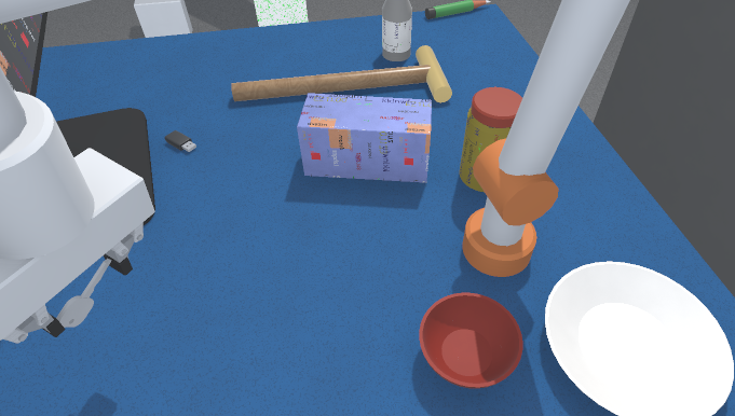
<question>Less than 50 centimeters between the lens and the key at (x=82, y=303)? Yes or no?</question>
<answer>Yes.</answer>
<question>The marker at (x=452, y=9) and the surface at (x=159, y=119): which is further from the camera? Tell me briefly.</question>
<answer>That would be the marker at (x=452, y=9).</answer>
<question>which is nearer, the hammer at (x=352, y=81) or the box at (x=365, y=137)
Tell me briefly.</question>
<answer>The closer one is the box.</answer>
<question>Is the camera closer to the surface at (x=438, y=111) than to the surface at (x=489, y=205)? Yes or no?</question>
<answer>No.</answer>
